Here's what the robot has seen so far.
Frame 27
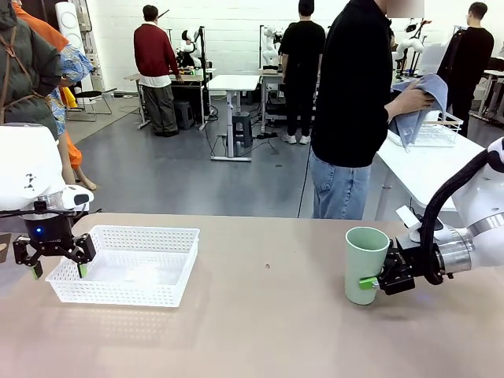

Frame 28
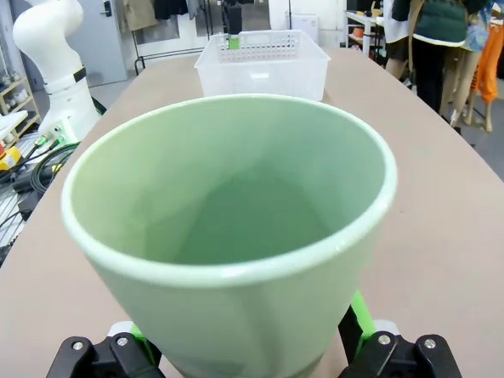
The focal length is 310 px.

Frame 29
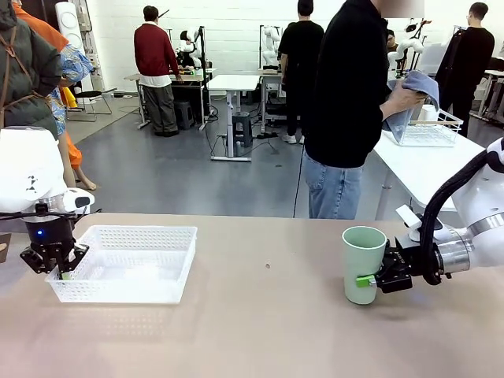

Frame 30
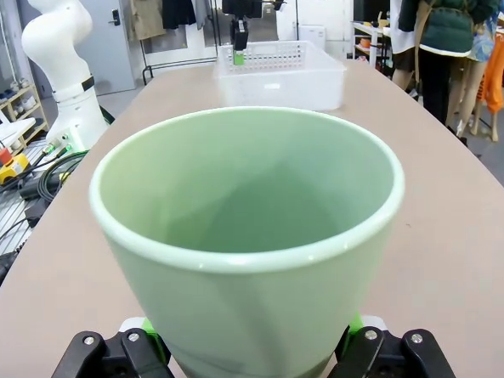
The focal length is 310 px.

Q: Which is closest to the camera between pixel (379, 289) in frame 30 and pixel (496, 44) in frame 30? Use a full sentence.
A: Of pixel (379, 289) in frame 30 and pixel (496, 44) in frame 30, the camera is closer to pixel (379, 289) in frame 30.
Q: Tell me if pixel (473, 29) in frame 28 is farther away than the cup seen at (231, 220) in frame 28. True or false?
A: true
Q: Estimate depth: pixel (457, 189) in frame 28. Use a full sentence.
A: Along the camera's viewing axis, pixel (457, 189) in frame 28 is 11.7in out.
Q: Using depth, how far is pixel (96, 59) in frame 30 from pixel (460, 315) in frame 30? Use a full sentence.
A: The real-world distance between pixel (96, 59) in frame 30 and pixel (460, 315) in frame 30 is approximately 157.5in.
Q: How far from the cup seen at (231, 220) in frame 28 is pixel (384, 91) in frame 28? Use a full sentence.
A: The segment joining pixel (384, 91) in frame 28 and the cup seen at (231, 220) in frame 28 has a length of 20.0in.
